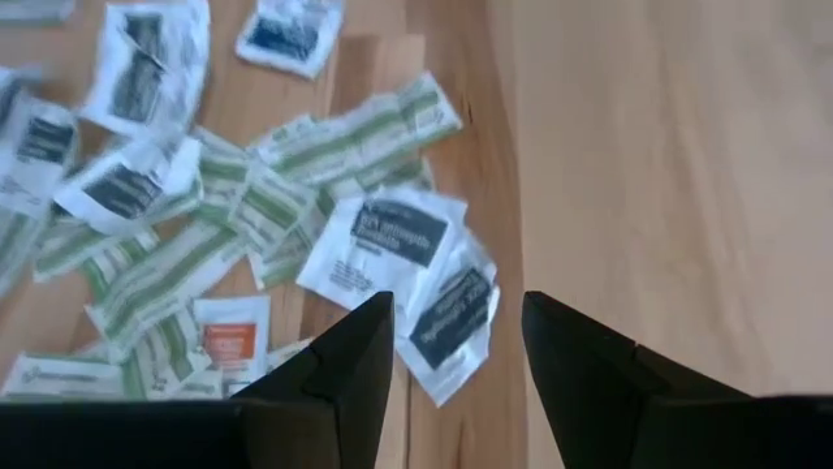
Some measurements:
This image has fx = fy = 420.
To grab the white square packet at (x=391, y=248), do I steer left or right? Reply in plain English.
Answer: Aligning the TCP with the white square packet at (x=391, y=248) requires a shift to the left.
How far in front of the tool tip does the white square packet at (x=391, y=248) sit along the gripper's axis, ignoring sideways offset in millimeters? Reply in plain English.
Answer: The forward distance from the fingertips along the gripper's pointing direction to the white square packet at (x=391, y=248) is 61 millimetres.
